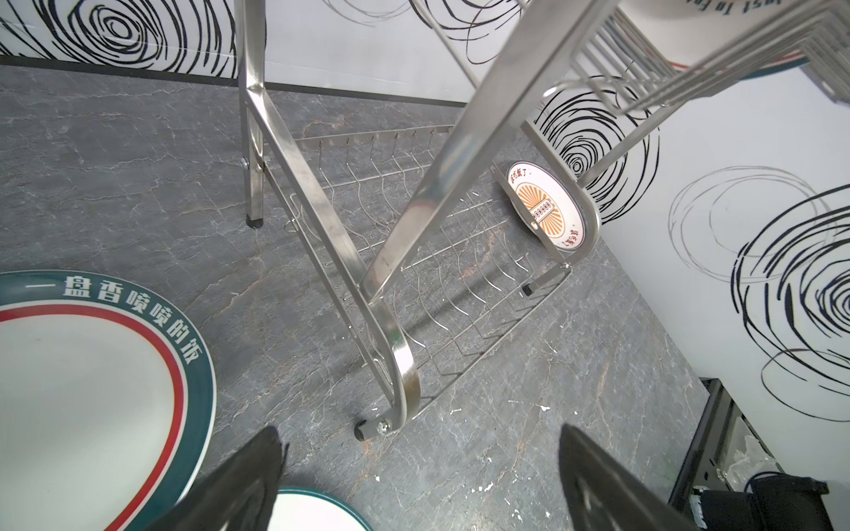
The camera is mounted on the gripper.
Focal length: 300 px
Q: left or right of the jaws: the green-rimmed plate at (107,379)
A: Left
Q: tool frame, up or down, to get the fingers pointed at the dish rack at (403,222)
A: Up
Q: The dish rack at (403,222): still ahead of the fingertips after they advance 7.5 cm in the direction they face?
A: No
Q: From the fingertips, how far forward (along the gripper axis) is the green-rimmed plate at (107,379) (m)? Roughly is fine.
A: 0.10 m
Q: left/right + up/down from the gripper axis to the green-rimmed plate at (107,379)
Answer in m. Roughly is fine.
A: 0.22 m left / 0.07 m down
